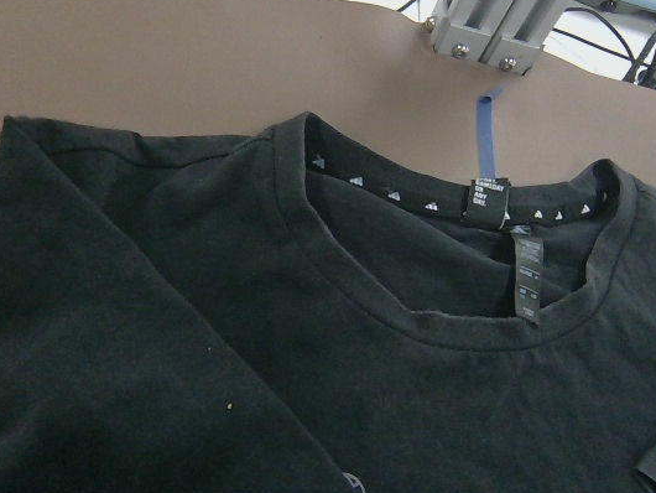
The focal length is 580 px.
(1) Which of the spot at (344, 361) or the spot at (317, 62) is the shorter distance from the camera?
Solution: The spot at (344, 361) is in front.
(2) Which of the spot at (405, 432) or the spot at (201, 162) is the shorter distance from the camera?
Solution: The spot at (405, 432) is in front.
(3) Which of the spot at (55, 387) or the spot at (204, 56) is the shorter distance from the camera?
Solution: The spot at (55, 387) is in front.
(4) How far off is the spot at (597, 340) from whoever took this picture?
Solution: Estimated at 27 cm.
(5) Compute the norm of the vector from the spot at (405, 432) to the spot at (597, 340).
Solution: Approximately 11 cm.
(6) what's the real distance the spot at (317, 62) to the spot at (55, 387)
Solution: 22 cm
